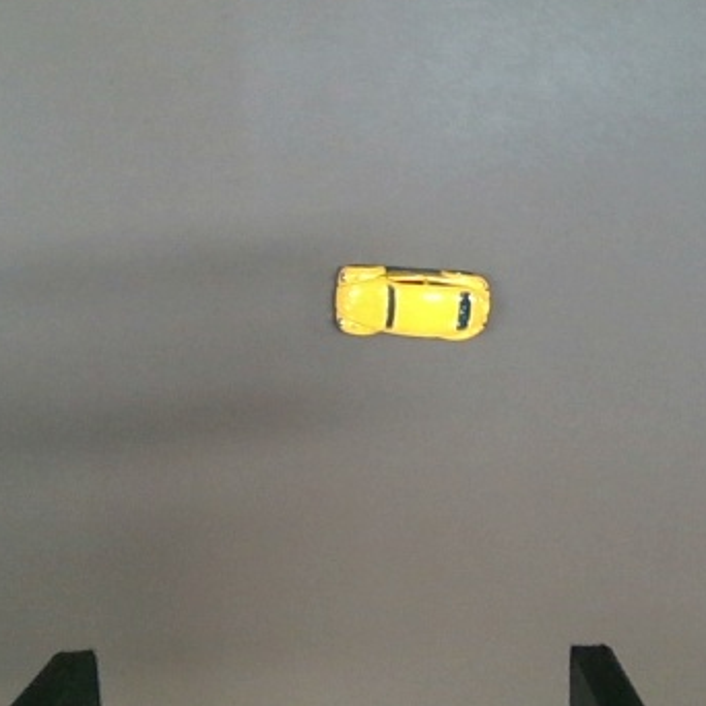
With depth held fixed, what translation aligns the gripper with the car at pixel x=411, y=304?
29 millimeters right and 59 millimeters up
how far ahead along the gripper direction is the car at pixel x=411, y=304
386 millimeters
